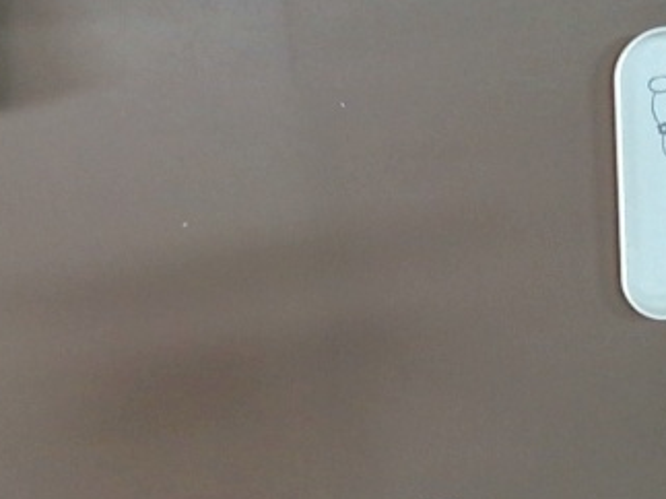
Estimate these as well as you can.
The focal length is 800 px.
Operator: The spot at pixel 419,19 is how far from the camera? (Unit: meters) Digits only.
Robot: 0.581
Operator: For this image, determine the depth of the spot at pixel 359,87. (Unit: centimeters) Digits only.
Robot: 58.5
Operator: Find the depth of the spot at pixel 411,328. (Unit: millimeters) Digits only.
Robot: 627
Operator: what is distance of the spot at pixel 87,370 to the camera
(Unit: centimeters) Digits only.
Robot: 59.9
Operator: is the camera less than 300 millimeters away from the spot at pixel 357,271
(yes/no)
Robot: no
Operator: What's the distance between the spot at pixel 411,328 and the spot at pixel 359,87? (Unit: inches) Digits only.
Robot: 7.4
